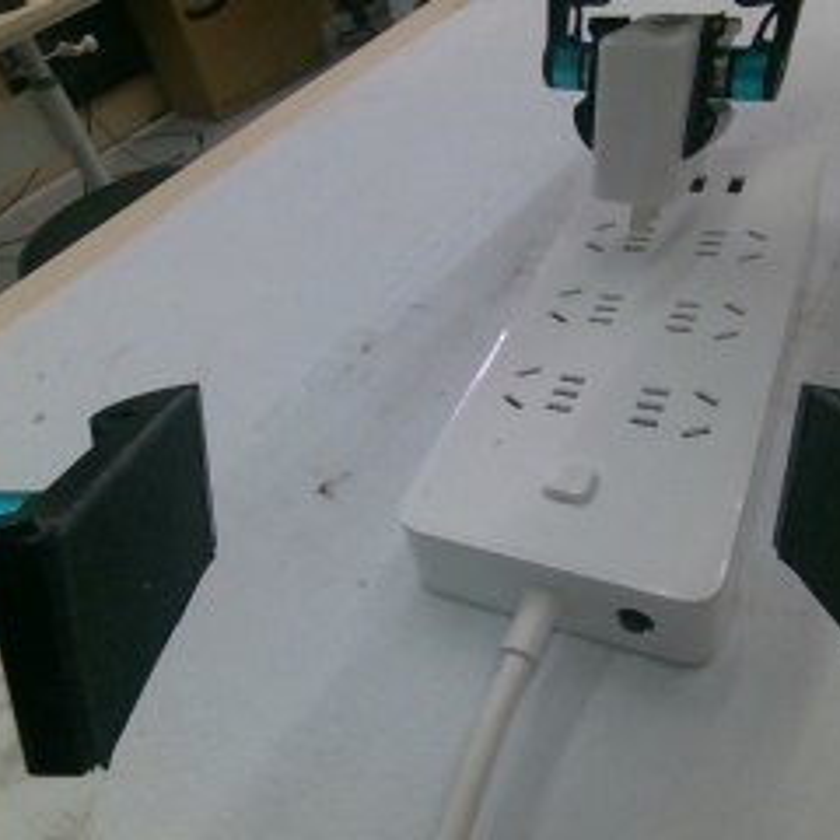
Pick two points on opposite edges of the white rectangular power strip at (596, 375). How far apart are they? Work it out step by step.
Real span ≈ 8.3 cm
Edge pixels: (496, 352), (766, 414)
Span in the image = √((766 - 496)² + (414 - 352)²) = 277 px
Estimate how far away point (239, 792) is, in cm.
19.4
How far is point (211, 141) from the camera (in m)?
2.404
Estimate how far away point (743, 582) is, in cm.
20.5
